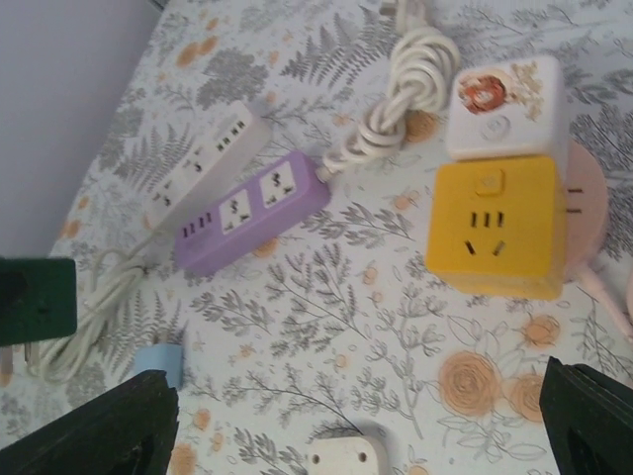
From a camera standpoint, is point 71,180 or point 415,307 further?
point 71,180

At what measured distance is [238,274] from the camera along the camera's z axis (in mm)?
408

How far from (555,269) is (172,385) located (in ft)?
1.12

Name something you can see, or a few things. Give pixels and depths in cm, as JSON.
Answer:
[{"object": "dark green cube plug", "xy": [19, 300], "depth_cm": 29.1}, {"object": "yellow cube socket", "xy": [497, 226], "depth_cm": 19.3}, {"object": "purple power strip", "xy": [249, 211], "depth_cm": 38.1}, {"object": "white cube", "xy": [504, 107], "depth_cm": 21.1}, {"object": "white power strip", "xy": [200, 163], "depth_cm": 44.8}]

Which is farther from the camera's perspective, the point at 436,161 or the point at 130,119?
the point at 130,119

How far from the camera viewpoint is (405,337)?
0.29 m

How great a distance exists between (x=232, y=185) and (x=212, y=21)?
28.8 cm

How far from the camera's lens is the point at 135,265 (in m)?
0.48

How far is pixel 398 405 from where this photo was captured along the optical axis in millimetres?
281

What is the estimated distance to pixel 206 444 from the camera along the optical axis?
0.36 m

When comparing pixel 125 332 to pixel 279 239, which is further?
pixel 125 332

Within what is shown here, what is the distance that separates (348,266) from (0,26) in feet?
1.93

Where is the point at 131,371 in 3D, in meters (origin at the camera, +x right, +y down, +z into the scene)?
(-0.187, 0.136, 0.448)

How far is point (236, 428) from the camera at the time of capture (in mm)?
350

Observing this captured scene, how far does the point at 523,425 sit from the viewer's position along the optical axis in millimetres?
234

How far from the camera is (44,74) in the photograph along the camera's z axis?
0.64 meters

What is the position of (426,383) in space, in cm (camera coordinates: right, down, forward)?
(7.3, 9.7, 27.5)

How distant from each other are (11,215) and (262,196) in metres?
0.46
